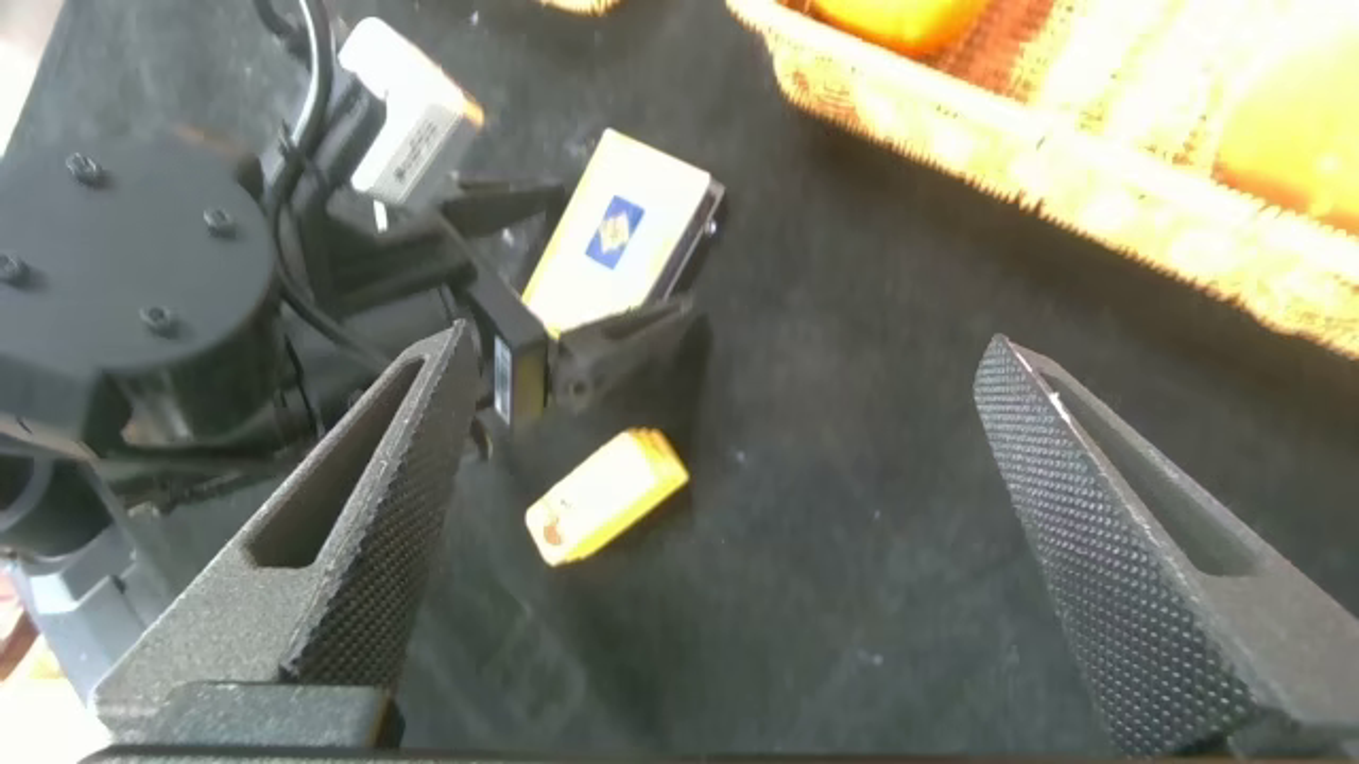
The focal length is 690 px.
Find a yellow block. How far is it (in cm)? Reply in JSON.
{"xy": [633, 474], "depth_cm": 28.8}
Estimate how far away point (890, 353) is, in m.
0.277
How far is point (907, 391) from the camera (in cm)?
27.3
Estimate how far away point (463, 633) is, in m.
0.353
